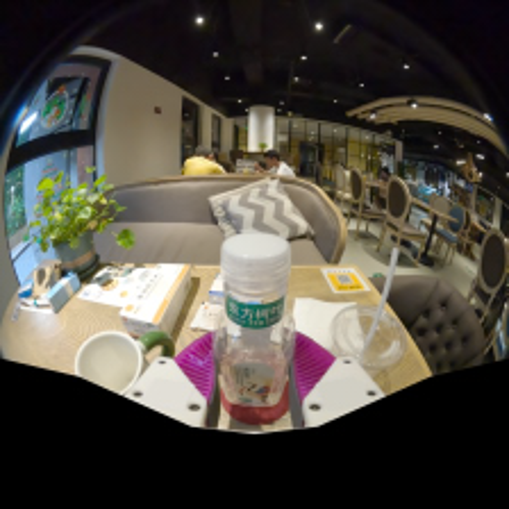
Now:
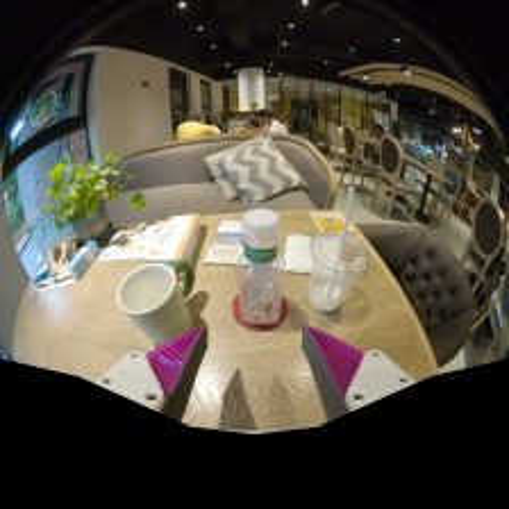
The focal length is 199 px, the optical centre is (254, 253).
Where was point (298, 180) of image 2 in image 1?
[305, 228]
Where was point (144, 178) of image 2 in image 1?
[145, 211]
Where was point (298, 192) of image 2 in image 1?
[305, 240]
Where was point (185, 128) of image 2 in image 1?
[192, 163]
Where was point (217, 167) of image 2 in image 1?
[220, 208]
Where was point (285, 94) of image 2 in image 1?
[293, 135]
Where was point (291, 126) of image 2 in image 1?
[298, 169]
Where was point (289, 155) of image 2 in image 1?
[296, 200]
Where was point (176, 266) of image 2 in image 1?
[146, 341]
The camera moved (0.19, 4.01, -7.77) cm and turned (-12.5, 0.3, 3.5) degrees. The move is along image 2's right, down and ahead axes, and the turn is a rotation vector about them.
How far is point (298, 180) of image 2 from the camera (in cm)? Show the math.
Same point in image 1: (305, 228)
Lens distortion: too large to triangulate
Depth ≈ 112.0 cm
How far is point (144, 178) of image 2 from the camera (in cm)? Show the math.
Same point in image 1: (145, 211)
Lens distortion: too large to triangulate
Depth ≈ 126.9 cm
